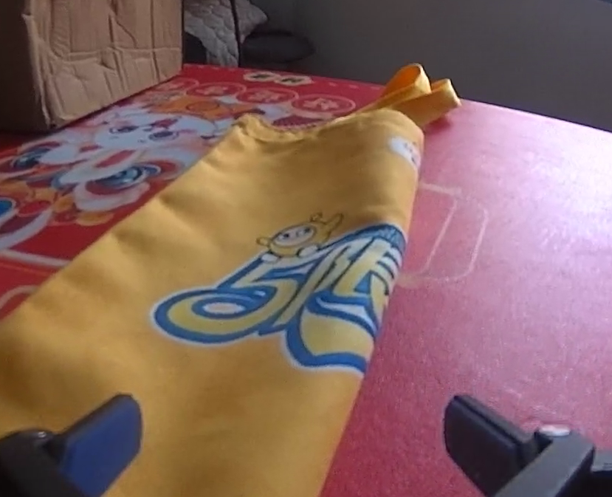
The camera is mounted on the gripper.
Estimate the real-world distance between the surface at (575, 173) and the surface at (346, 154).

Around 252 millimetres.

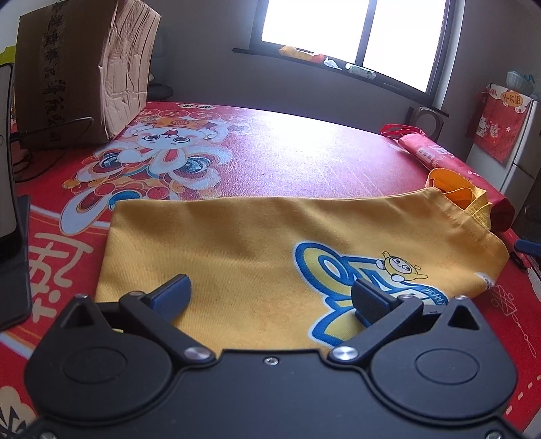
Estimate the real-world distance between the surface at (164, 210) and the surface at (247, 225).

Around 69 millimetres.

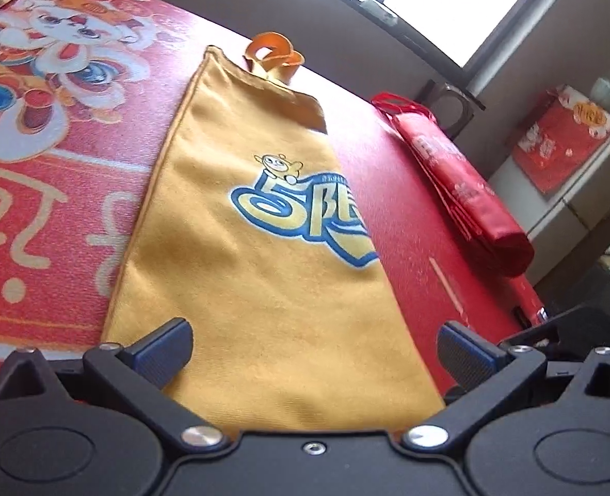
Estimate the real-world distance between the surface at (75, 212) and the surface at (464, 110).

Around 1963 millimetres.

